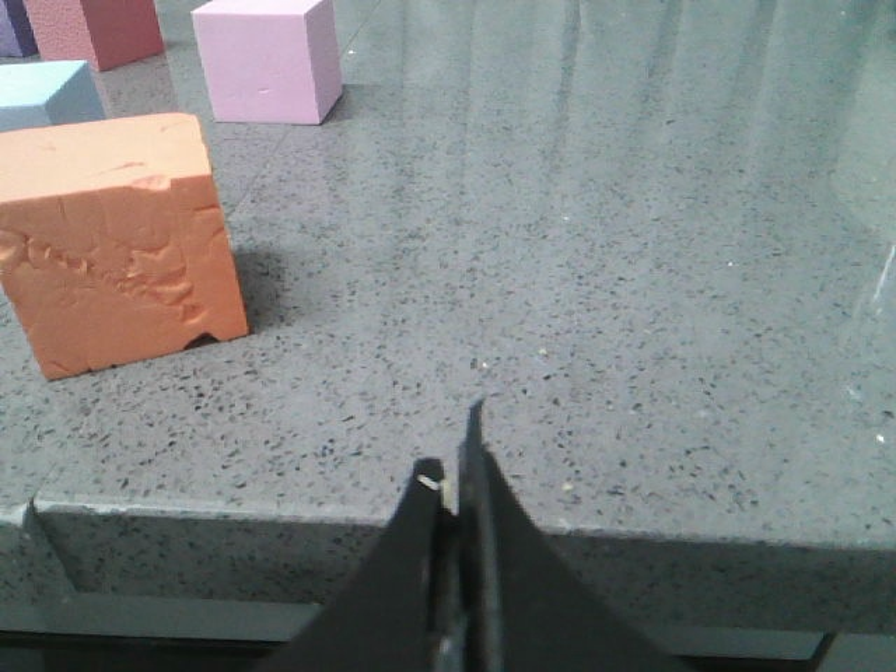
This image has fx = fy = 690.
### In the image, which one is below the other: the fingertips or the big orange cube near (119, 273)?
The fingertips

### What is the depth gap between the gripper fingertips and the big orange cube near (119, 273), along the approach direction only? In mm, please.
99 millimeters

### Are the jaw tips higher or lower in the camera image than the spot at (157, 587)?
Higher

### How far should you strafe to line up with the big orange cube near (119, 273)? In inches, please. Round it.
Left: 4 inches

